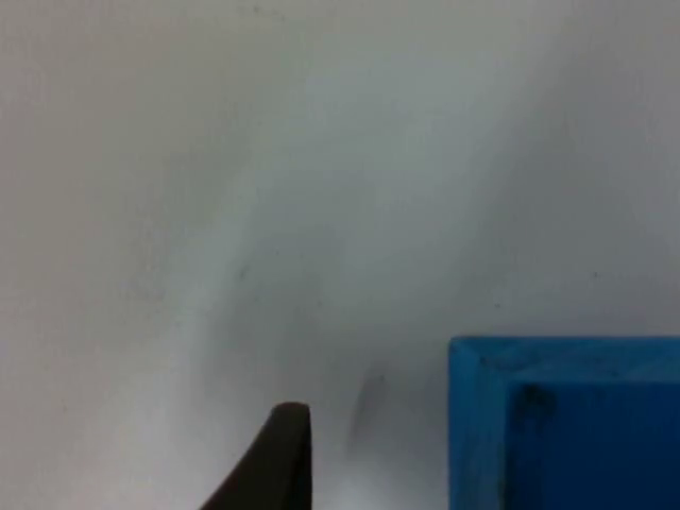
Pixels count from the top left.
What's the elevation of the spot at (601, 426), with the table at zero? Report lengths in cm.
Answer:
5.0 cm
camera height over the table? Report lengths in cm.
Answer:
14.4 cm
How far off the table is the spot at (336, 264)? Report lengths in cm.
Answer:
0.0 cm
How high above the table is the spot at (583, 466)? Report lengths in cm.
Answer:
5.0 cm
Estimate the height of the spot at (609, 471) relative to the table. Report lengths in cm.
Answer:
5.0 cm
